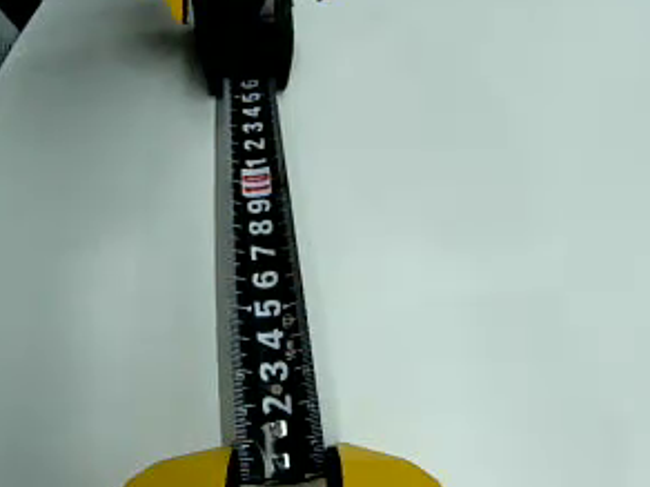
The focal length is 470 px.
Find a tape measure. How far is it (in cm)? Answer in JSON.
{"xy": [261, 285], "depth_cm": 14.9}
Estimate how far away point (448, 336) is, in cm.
14.9
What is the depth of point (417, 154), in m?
0.198
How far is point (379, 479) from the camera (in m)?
0.084
